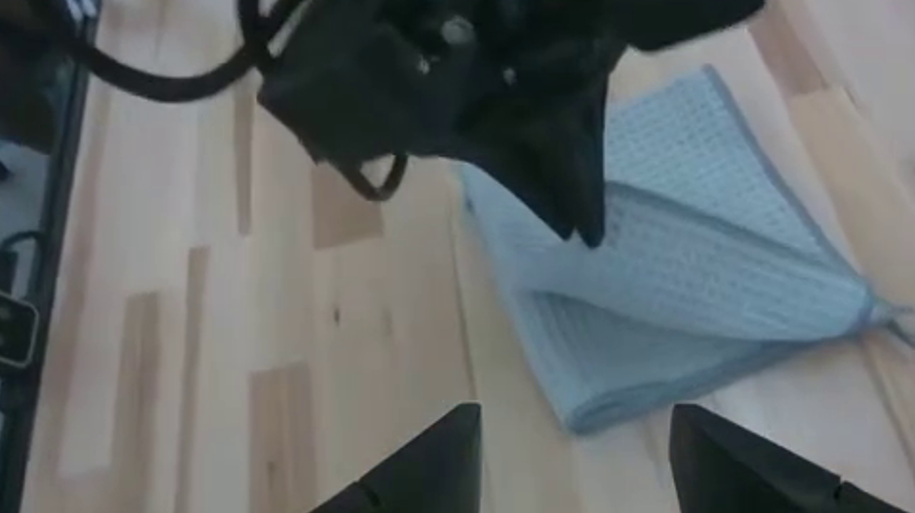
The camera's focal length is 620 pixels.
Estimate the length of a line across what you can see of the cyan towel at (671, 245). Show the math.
Physical span ≈ 17.7 cm
Endpoints: (510, 310), (795, 197)
Span in the image = √((795 - 510)² + (310 - 197)²) = 307 px
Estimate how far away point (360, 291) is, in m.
0.377
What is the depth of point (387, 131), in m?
0.166
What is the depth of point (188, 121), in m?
0.459
